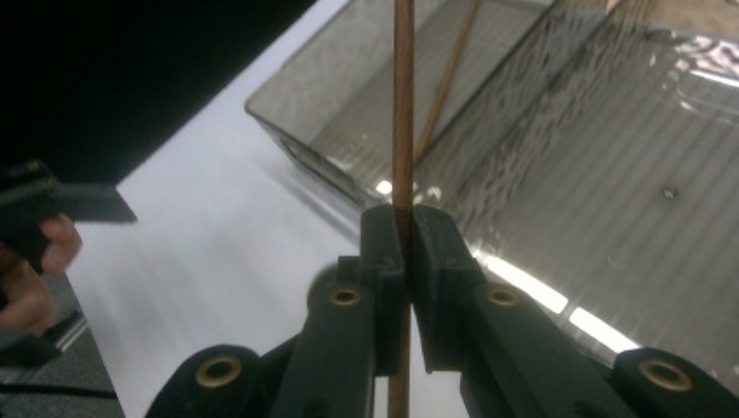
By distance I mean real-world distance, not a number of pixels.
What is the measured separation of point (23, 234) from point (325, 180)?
184 millimetres

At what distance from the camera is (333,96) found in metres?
0.35

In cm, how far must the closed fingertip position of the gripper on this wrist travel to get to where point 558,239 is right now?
17.1

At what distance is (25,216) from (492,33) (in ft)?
1.21

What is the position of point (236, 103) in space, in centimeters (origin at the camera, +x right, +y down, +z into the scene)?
(-14.6, -11.8, 41.7)

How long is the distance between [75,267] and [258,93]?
0.27 meters

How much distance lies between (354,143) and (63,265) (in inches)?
8.77

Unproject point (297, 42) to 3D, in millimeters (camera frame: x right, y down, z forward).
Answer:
(-82, -193, 434)

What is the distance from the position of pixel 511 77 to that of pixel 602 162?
0.09m

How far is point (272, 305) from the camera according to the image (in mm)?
287

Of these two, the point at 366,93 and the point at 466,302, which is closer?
the point at 466,302

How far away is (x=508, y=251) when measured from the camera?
24.8 centimetres

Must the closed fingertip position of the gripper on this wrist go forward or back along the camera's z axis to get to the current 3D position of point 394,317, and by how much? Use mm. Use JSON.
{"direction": "back", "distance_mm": 37}

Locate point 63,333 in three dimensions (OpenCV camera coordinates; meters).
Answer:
(-1.001, 0.406, 1.234)

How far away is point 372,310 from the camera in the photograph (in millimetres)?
66

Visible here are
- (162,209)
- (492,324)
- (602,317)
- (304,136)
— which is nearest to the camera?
(492,324)

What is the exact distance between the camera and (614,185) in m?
0.24

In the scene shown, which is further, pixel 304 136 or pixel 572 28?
pixel 304 136

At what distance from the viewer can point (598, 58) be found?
0.24m

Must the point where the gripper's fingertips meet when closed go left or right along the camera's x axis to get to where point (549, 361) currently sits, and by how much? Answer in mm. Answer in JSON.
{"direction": "right", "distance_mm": 17}

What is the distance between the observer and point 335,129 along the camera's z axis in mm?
348

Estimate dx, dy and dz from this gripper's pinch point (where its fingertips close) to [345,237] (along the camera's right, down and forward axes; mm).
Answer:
(-26, 13, 182)

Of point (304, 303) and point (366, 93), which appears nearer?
point (304, 303)

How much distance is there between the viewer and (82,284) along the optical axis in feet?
1.19

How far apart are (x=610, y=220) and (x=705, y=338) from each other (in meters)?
0.08

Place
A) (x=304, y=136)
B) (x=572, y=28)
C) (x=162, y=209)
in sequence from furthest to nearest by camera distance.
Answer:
(x=162, y=209) > (x=304, y=136) > (x=572, y=28)

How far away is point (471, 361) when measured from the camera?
6.9cm
